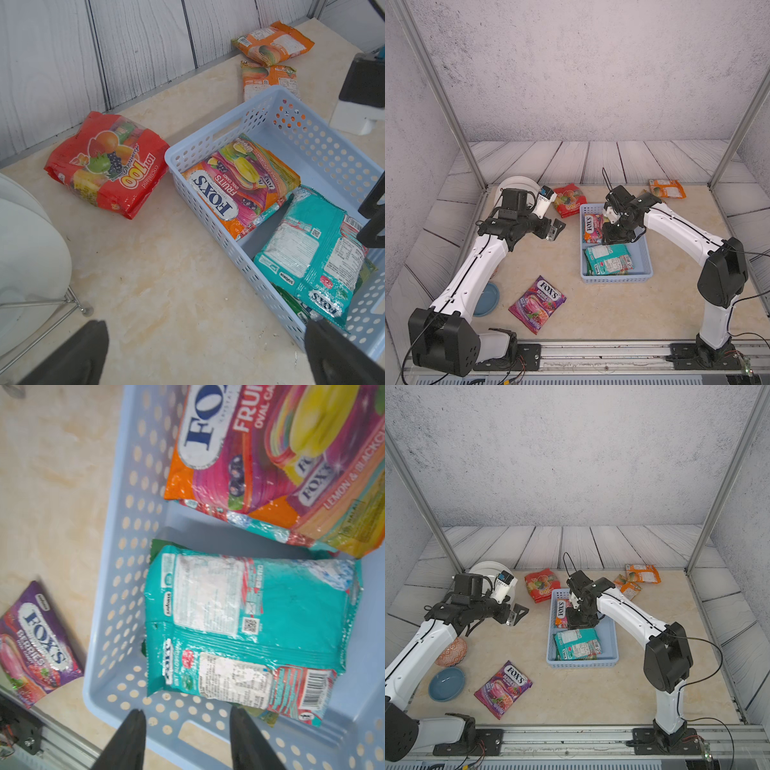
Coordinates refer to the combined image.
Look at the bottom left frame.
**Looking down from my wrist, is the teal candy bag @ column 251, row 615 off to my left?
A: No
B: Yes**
A: No

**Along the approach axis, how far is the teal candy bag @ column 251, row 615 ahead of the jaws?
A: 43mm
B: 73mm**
B: 73mm

